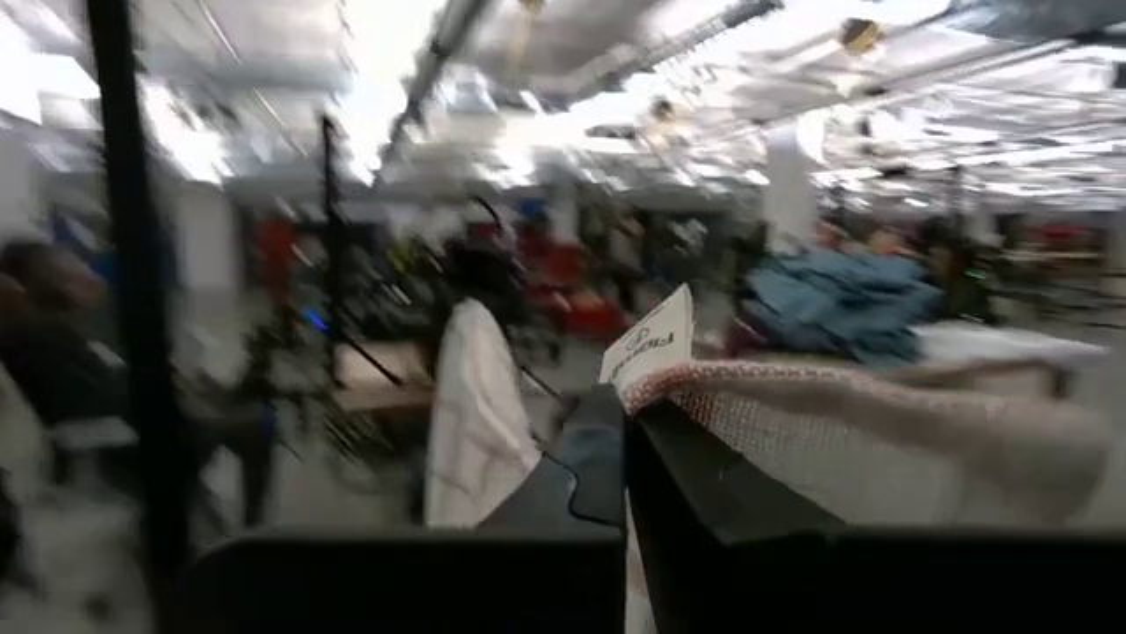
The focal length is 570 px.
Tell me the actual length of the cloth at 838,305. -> 0.61 m.
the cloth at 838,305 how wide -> 0.34 m.
